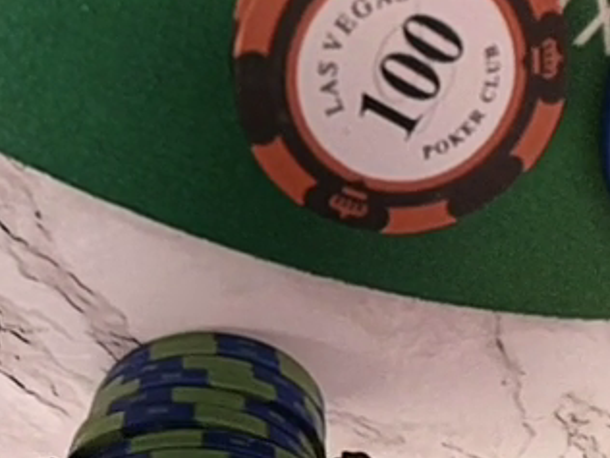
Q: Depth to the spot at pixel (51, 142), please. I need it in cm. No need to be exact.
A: It's about 8 centimeters away.
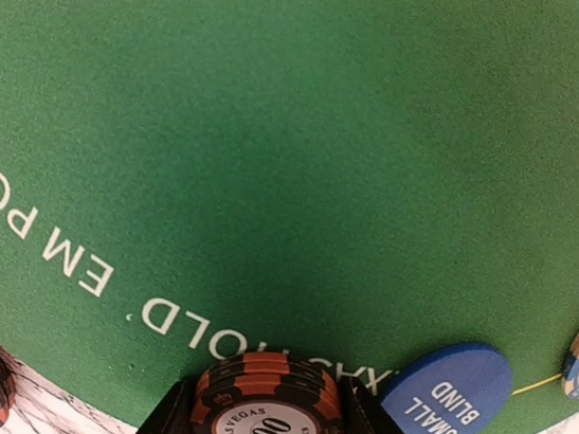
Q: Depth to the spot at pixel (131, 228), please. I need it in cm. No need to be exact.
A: It's about 8 centimeters away.
